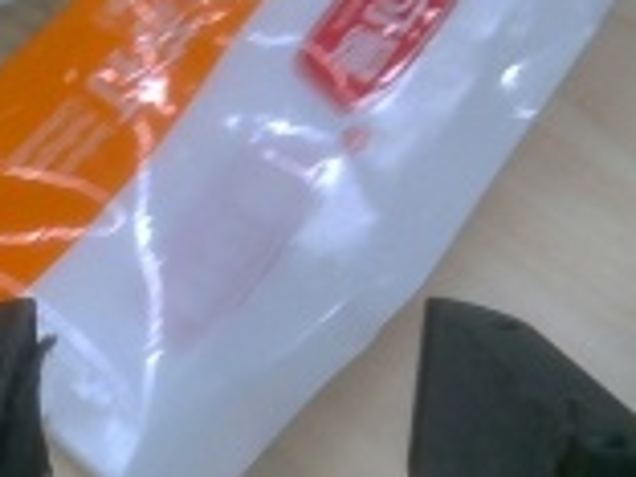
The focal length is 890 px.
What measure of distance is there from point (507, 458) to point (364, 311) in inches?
3.55

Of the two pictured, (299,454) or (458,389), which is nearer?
(458,389)

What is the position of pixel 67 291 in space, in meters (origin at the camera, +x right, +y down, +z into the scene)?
(-0.047, 0.010, 0.163)

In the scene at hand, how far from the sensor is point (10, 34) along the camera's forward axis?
0.599 ft

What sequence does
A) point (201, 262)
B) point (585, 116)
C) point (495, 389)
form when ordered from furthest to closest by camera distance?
point (585, 116)
point (201, 262)
point (495, 389)

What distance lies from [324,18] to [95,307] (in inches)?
2.79

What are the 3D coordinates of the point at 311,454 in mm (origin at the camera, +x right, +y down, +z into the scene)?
(-2, 42, 173)

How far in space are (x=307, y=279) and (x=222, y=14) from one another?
5.6cm

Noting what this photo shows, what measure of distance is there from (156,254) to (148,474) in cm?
4.1

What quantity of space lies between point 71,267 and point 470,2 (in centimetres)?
9.0

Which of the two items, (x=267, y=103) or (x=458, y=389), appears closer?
(x=458, y=389)

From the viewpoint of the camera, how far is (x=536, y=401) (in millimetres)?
80

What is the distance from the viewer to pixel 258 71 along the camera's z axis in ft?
0.575

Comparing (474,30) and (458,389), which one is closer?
(458,389)

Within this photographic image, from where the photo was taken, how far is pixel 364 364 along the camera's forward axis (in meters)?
0.179

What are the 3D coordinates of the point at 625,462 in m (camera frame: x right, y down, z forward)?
(0.024, 0.018, 0.074)

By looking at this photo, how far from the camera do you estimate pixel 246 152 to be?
0.172 metres

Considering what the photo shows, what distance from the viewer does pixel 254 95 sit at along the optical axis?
0.174 meters

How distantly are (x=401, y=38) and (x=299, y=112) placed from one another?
0.076 ft

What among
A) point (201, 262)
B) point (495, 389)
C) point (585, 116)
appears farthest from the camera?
point (585, 116)

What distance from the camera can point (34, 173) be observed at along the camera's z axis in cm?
16.8

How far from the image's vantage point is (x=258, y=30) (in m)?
0.178

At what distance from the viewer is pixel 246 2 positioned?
179 mm
